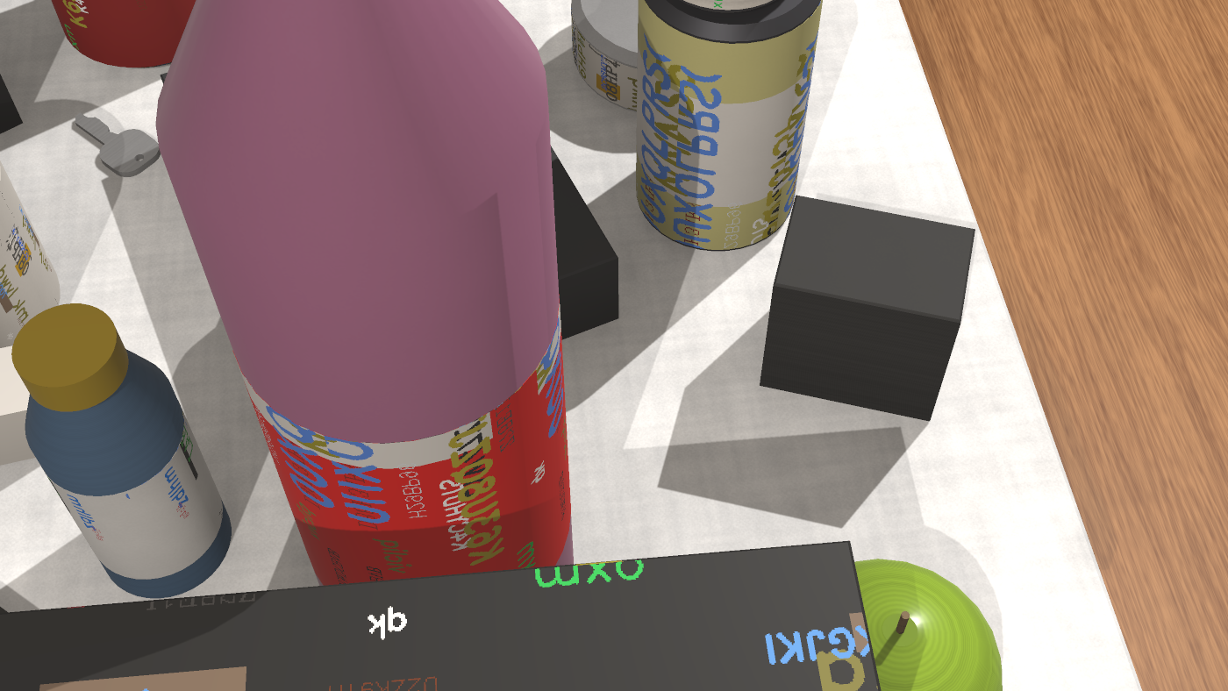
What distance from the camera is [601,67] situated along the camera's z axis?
2.102ft

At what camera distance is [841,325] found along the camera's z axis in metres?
0.528

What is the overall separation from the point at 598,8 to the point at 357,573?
0.300 m

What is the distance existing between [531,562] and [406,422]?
0.107 meters

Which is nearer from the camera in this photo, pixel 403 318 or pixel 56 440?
pixel 403 318

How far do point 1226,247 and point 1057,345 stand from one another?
0.767 ft

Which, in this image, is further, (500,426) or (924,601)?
(924,601)

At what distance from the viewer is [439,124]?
30.9 cm

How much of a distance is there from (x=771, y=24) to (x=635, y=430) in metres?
0.156

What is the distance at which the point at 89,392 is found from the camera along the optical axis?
43.4 cm

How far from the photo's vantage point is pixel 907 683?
0.435m

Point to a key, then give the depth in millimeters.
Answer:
(121, 146), 640 millimeters

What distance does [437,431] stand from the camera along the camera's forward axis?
37.6cm

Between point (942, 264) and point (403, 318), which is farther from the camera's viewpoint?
point (942, 264)

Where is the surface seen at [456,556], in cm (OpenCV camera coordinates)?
(-4.5, 6.1, 43.0)

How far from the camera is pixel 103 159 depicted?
2.088ft

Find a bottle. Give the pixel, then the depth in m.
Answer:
[119, 453], 0.452 m

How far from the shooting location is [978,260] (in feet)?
1.992

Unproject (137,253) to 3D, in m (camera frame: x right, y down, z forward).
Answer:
(-0.194, -0.037, 0.610)
